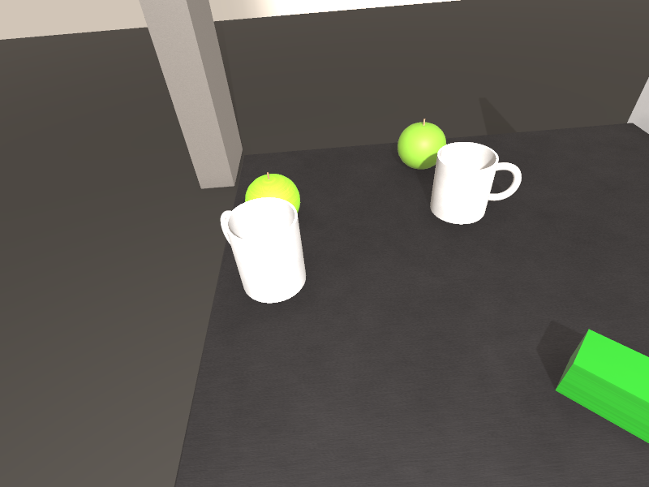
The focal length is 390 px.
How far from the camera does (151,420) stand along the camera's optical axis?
1.013 metres

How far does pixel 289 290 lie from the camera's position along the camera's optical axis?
454mm

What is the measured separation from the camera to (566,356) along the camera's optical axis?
0.384m

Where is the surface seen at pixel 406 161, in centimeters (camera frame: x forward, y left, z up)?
(63.3, -13.2, 13.2)

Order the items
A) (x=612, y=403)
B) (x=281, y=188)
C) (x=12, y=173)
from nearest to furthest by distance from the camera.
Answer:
(x=612, y=403) < (x=281, y=188) < (x=12, y=173)

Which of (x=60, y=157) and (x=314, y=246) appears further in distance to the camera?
(x=60, y=157)

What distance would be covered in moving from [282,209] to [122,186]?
171.5 cm

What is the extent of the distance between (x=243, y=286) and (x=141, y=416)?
0.785 m

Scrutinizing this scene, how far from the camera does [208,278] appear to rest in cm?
138.1

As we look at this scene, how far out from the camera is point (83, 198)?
1.822 m

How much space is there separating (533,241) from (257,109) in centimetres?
223.5

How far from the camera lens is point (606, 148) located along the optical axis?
66.1 cm

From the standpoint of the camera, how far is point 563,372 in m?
0.370

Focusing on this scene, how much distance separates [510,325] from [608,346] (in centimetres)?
9.0

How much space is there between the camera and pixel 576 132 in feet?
2.323

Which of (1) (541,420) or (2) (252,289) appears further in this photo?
(2) (252,289)

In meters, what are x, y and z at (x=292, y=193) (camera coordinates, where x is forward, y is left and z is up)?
(0.527, 0.043, 0.067)
